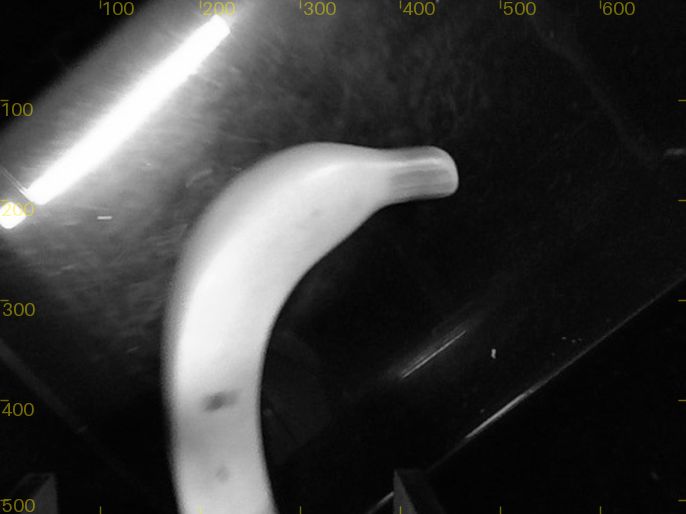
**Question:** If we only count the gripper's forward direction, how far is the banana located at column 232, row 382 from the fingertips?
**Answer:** 2.5 centimeters

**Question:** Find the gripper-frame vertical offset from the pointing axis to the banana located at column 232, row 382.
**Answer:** 2.3 centimeters up

